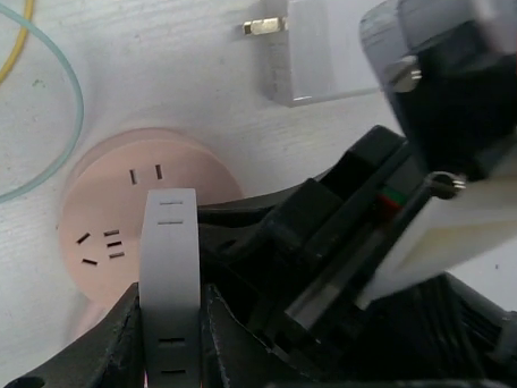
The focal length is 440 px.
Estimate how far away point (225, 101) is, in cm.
24.5
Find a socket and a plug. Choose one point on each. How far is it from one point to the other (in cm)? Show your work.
Socket: at (132, 163), depth: about 21.5 cm
Plug: at (311, 27), depth: about 21.2 cm
Offset in the image plane: about 10.9 cm
Depth offset = 21.5 - 21.2 = 0.3 cm
Total distance = sqrt(offset in the image plane^2 + depth offset^2) = sqrt(10.9^2 + 0.3^2) = 10.9 cm
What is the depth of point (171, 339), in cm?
12.2
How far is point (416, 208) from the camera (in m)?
0.12
